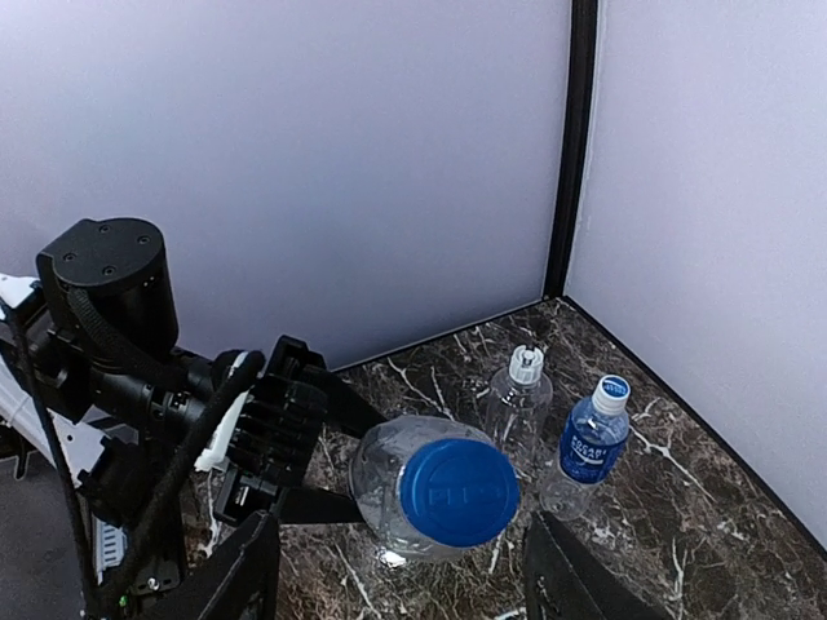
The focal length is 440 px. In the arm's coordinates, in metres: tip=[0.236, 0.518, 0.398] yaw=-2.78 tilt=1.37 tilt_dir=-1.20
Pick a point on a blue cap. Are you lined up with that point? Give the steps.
Blue cap: at (458, 485)
Going straight down, the gripper lands: below the image
Gap right in the image ≈ 0.013 m
Gap up in the image ≈ 0.013 m
Image right, in the arm's axes = (cos(yaw), sin(yaw)) = (cos(-2.78), sin(-2.78)) = (-0.935, -0.354)
Image up, in the arm's axes = (-sin(yaw), cos(yaw)) = (0.354, -0.935)
Move = gap right × image right + gap up × image up = 0.013 × (-0.935, -0.354) + 0.013 × (0.354, -0.935) = (-0.008, -0.017) m
Goal = tip + move = (0.236, 0.518) + (-0.008, -0.017) = (0.228, 0.501) m
Length of the move = √((-0.008)² + (-0.017)²) = 0.019 m
Lined up (within 0.02 m)? 0.019 < 0.02, so yes
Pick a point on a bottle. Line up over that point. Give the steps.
Bottle: at (592, 442)
Going straight down, the gripper lands: below the image
Gap right in the image ≈ 0.164 m
Gap up in the image ≈ 0.175 m
Image right, in the arm's axes = (cos(yaw), sin(yaw)) = (cos(-2.78), sin(-2.78)) = (-0.935, -0.354)
Image up, in the arm's axes = (-sin(yaw), cos(yaw)) = (0.354, -0.935)
Move = gap right × image right + gap up × image up = 0.164 × (-0.935, -0.354) + 0.175 × (0.354, -0.935) = (-0.091, -0.222) m
Goal = tip + move = (0.236, 0.518) + (-0.091, -0.222) = (0.145, 0.296) m
Length of the move = √((-0.091)² + (-0.222)²) = 0.240 m
Lined up before moving (within 0.02 m)? 0.240 ≥ 0.02, so no
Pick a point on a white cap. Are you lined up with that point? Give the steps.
White cap: at (613, 390)
Going straight down, the gripper lands: below the image
Gap right in the image ≈ 0.175 m
Gap up in the image ≈ 0.194 m
Image right, in the arm's axes = (cos(yaw), sin(yaw)) = (cos(-2.78), sin(-2.78)) = (-0.935, -0.354)
Image up, in the arm's axes = (-sin(yaw), cos(yaw)) = (0.354, -0.935)
Move = gap right × image right + gap up × image up = 0.175 × (-0.935, -0.354) + 0.194 × (0.354, -0.935) = (-0.095, -0.243) m
Goal = tip + move = (0.236, 0.518) + (-0.095, -0.243) = (0.141, 0.275) m
Length of the move = √((-0.095)² + (-0.243)²) = 0.261 m
Lined up (within 0.02 m)? 0.261 ≥ 0.02, so no
